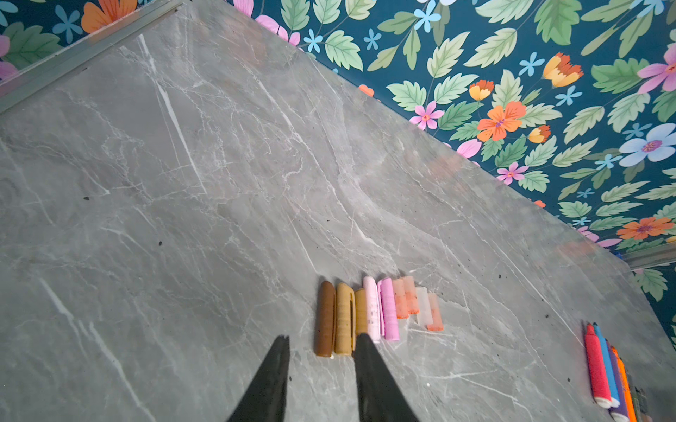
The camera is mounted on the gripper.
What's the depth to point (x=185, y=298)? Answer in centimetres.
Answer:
Roughly 18.0 centimetres from the viewpoint.
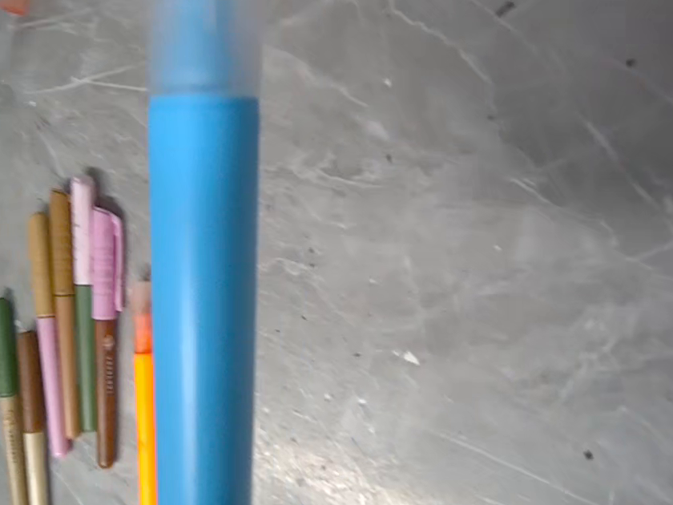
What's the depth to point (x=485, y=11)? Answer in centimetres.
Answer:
Roughly 23.3 centimetres from the viewpoint.
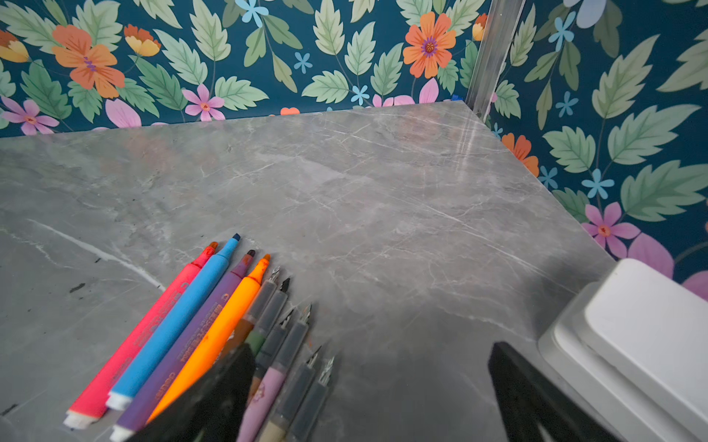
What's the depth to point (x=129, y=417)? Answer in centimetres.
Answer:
Roughly 13.5 centimetres from the viewpoint.
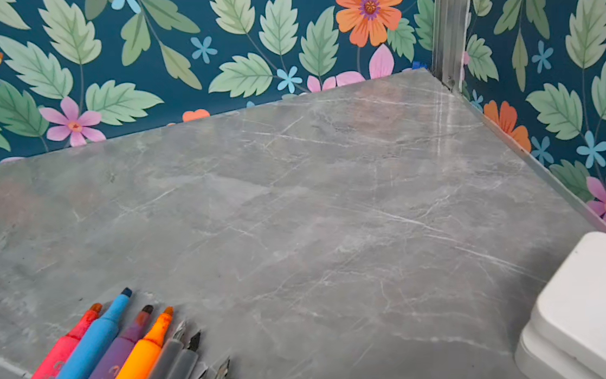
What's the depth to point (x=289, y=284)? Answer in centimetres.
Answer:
Roughly 25.6 centimetres from the viewpoint.
